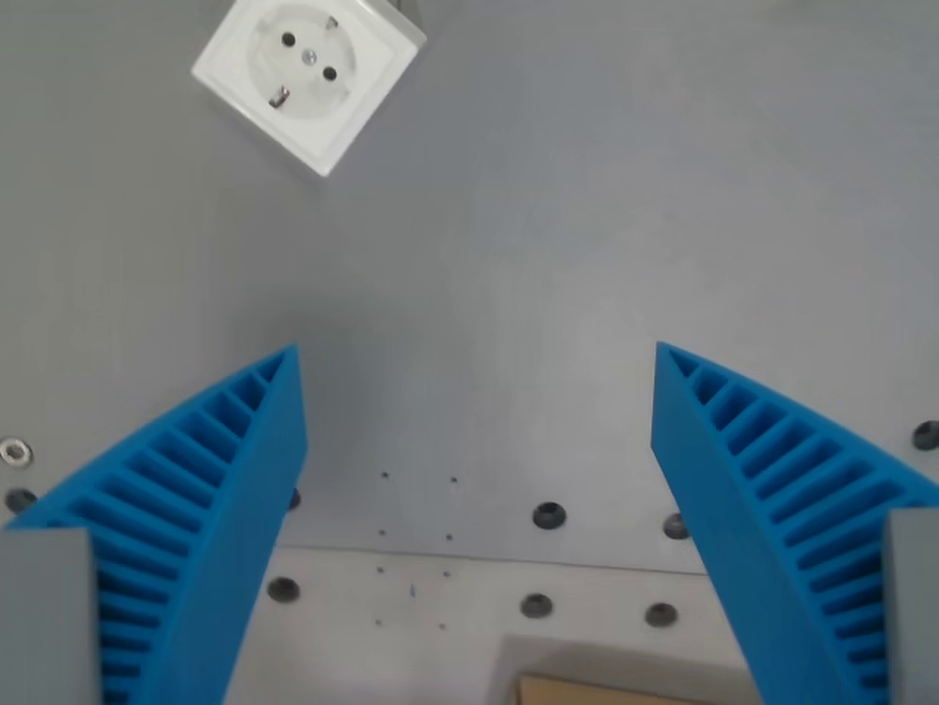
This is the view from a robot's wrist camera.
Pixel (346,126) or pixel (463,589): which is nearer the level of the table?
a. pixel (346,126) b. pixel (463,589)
b. pixel (463,589)

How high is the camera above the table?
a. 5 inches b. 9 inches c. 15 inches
c. 15 inches

